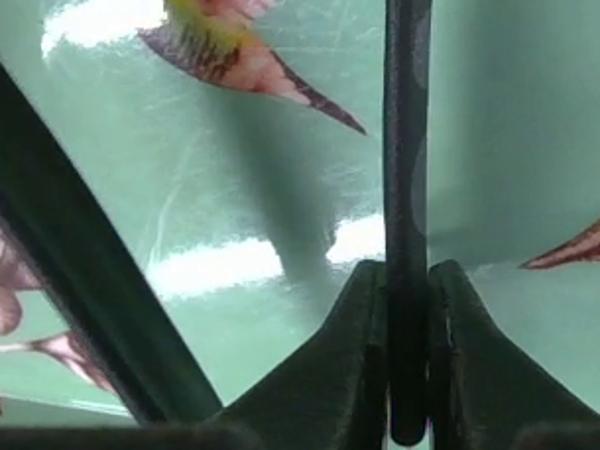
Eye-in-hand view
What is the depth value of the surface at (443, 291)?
4.9 in.

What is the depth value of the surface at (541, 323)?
6.1 in.

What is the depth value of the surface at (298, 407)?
3.3 in.

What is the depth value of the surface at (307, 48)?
5.7 in.

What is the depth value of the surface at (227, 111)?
6.1 in.

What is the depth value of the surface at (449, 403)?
3.5 in.

